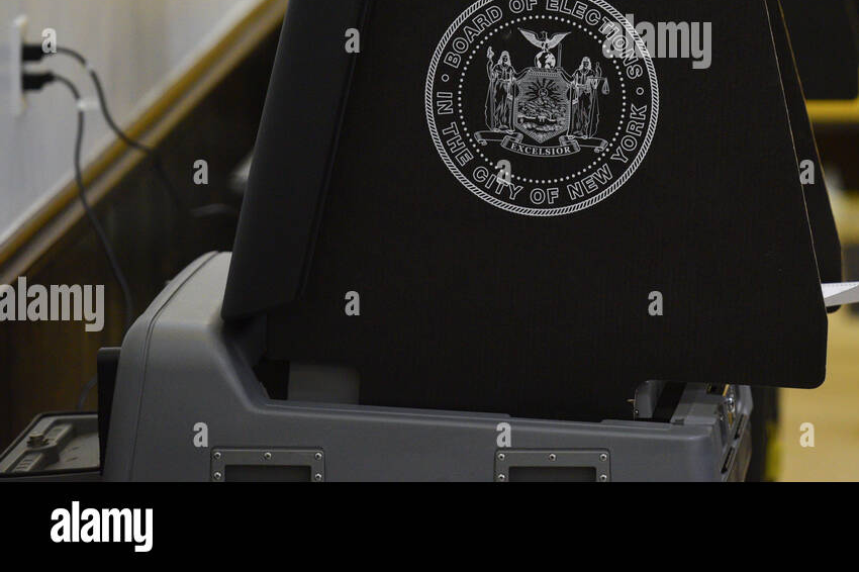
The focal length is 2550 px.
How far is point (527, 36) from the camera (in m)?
2.706
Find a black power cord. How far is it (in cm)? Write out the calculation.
Position in the image: (83, 190)
Edges: (49, 72), (130, 323)
Apparent size = sqrt((130 - 49)^2 + (323 - 72)^2) = 264 px
True size ≈ 39.2 cm
Distance = focal length * true size / apparent size = 2550 * 39.2 / 264 = 378.6 cm
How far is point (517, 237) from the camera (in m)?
2.732
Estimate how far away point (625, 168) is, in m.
2.718
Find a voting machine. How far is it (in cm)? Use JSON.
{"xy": [511, 161], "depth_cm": 272.4}
